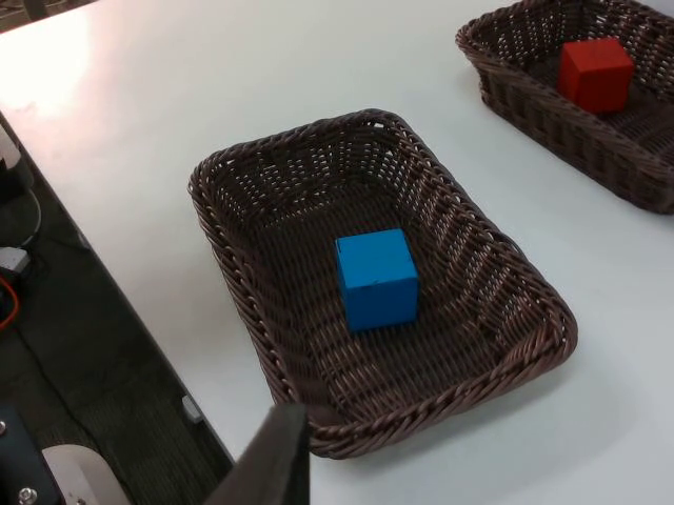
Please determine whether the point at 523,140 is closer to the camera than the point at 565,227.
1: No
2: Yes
1
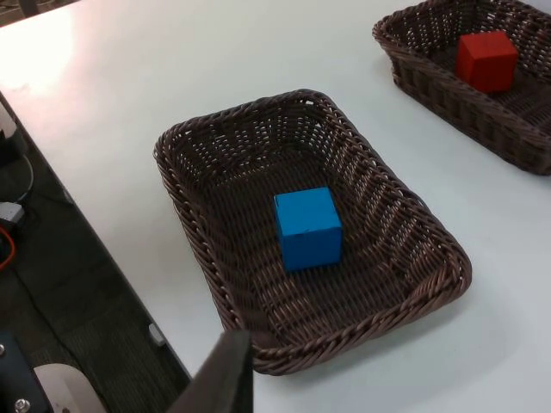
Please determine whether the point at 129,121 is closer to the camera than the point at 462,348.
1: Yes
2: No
2
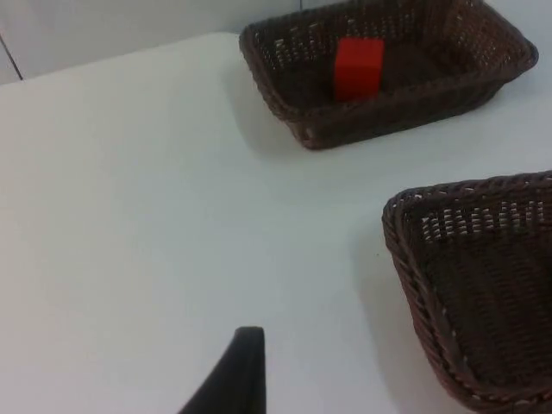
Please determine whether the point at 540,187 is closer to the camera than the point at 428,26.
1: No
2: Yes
2
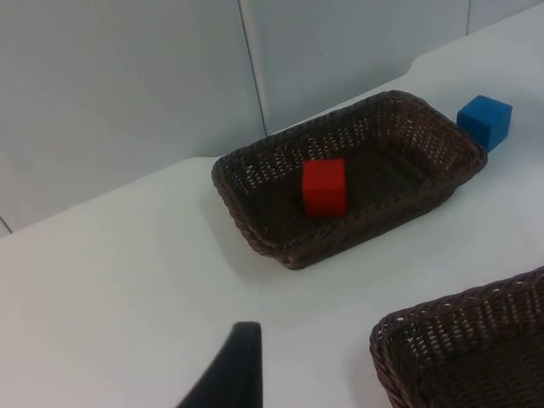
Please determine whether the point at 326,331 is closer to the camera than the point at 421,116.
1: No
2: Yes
2
